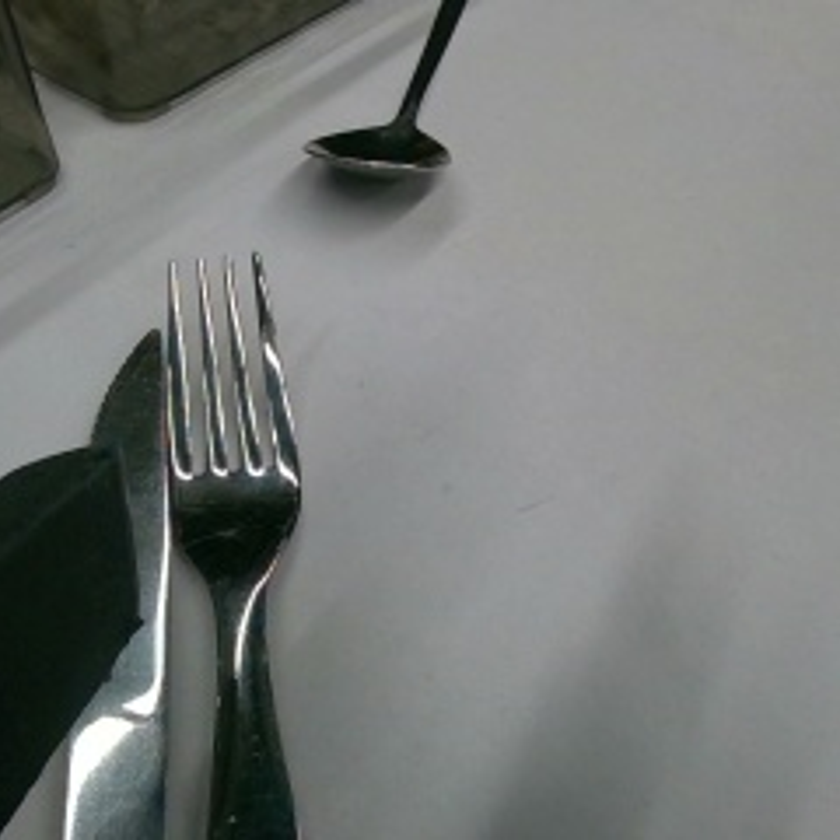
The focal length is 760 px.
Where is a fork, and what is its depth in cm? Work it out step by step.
Pixel: (236, 463)
Opposite edges: (180, 547), (281, 547)
Size in pixels = 281 - 180 = 101 px
Actual size ~ 1.7 cm
Distance = focal length * actual size / size in pixels = 760 * 1.7 / 101 = 12.8 cm
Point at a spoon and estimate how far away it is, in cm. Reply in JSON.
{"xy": [390, 148], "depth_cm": 19.3}
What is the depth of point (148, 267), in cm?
17.3
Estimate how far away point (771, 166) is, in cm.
22.7
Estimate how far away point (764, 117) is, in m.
0.243
